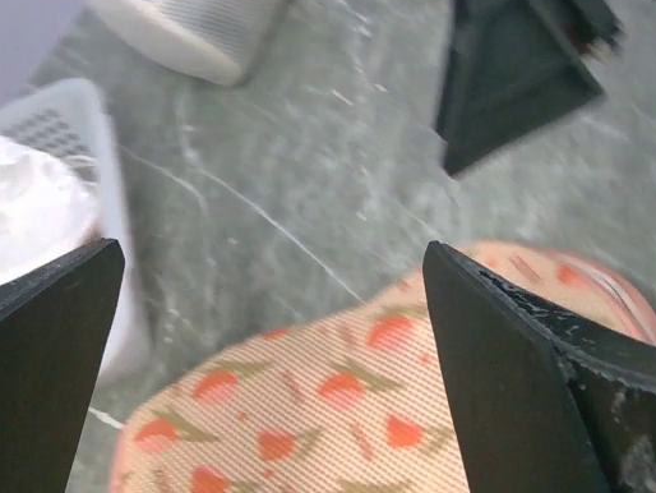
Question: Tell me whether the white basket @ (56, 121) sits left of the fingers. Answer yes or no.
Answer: yes

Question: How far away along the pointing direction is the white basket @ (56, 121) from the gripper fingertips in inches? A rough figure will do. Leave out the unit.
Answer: 10

